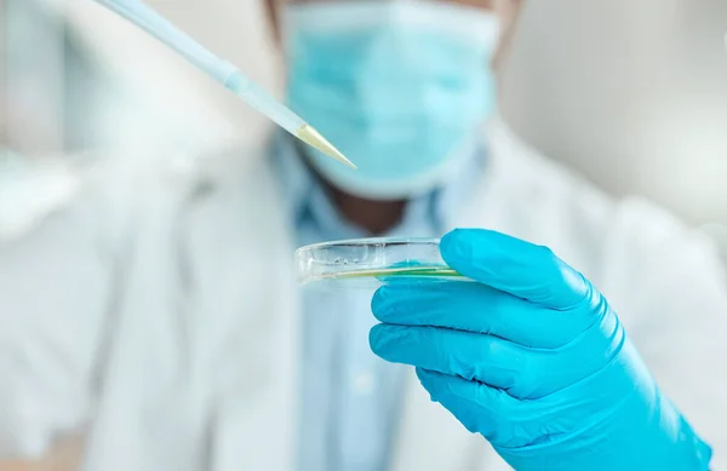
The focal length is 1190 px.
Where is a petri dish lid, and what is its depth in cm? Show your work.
Pixel: (372, 259)
Opposite edges: (296, 262), (461, 275)
Apparent size = √((461 − 296)² + (275 − 262)²) = 166 px
Physical size ≈ 6.3 cm
Distance from the camera = focal length × physical size ÷ apparent size = 1190 × 6.3 ÷ 166 = 45.2 cm
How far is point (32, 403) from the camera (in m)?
0.658
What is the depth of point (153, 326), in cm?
67.8
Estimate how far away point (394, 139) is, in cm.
66.5
